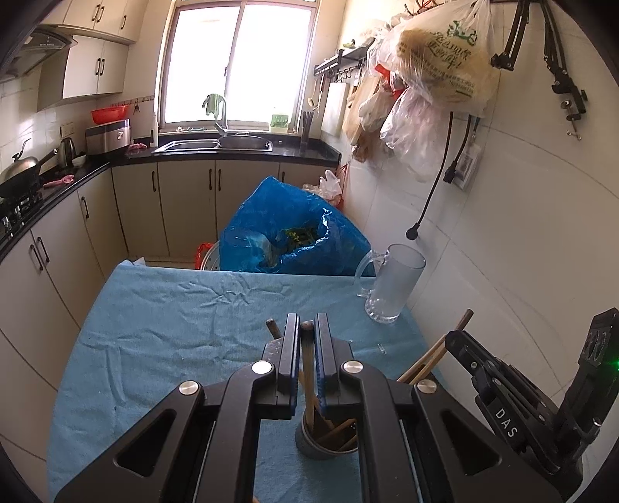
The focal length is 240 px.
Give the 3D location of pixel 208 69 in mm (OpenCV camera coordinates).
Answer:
(-768, -1466, 1286)

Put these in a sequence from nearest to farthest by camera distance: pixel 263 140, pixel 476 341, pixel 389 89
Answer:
1. pixel 476 341
2. pixel 389 89
3. pixel 263 140

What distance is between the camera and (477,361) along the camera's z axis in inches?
4.97

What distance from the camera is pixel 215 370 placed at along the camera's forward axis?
32.3 centimetres

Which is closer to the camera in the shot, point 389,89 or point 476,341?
point 476,341

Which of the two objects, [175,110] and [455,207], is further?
[175,110]

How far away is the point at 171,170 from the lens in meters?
1.15

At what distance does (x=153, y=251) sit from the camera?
1.44 m

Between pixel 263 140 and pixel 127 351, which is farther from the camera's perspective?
pixel 263 140

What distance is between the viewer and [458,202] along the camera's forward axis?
480mm

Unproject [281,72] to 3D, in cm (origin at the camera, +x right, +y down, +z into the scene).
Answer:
(-20.1, -142.6, 140.6)

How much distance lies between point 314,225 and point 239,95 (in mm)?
1463

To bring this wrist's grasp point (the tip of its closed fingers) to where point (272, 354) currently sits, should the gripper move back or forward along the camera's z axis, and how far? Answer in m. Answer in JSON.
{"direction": "back", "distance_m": 0.043}

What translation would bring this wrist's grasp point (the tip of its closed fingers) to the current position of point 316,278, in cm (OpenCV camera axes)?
(2.1, 1.0, 41.8)

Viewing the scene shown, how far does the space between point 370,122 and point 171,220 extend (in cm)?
127.6

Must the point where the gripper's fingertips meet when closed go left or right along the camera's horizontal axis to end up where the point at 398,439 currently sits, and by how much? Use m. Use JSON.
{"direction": "right", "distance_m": 0.024}

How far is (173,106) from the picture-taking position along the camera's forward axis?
140.2 centimetres

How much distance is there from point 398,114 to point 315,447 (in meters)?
0.67

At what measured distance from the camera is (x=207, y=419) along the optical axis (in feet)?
0.19

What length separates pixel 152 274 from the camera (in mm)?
456

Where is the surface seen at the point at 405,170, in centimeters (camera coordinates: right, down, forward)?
(32.1, -29.0, 69.5)

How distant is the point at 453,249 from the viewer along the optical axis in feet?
1.65

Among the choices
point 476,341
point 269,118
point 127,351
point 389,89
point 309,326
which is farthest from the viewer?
point 269,118

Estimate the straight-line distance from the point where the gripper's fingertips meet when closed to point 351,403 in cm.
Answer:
6.9

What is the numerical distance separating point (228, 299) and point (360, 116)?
0.75 metres

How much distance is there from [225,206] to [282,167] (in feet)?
1.35

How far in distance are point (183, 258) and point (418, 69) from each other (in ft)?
5.42
